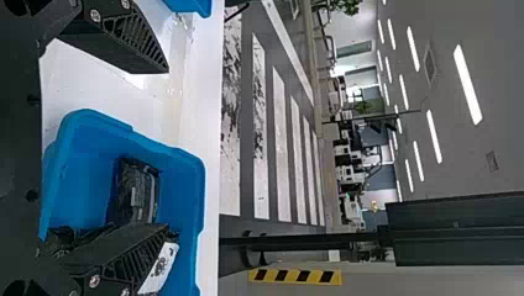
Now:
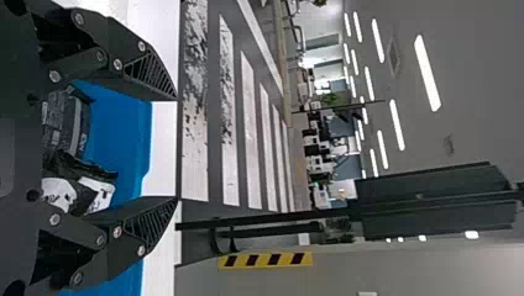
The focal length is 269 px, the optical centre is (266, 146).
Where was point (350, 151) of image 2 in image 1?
[383, 160]
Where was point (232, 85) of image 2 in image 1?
[264, 101]
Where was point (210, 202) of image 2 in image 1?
[242, 217]
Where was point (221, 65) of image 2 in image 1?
[254, 83]
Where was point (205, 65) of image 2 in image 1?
[239, 84]
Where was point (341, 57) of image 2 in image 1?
[374, 64]
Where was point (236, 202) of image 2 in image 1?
[266, 216]
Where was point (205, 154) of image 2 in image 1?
[238, 170]
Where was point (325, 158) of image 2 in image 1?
[356, 168]
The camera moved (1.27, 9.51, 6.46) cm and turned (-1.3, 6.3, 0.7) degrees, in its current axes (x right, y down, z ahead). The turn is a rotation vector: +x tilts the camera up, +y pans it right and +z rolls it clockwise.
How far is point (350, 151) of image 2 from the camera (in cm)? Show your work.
Same point in image 1: (383, 160)
Lens distortion: small
Corrected for the turn = (383, 160) rotated by (1.3, -6.3, -0.7) degrees = (349, 152)
Disparity in x = 349 − 350 = -1 px, too small to triangulate
Depth ≈ 1126.8 cm
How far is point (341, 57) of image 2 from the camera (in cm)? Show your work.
Same point in image 1: (374, 64)
Lens distortion: small
Corrected for the turn = (374, 64) rotated by (1.3, -6.3, -0.7) degrees = (341, 59)
Disparity in y = 59 − 57 = 2 px, too small to triangulate
Depth ≈ 932.7 cm
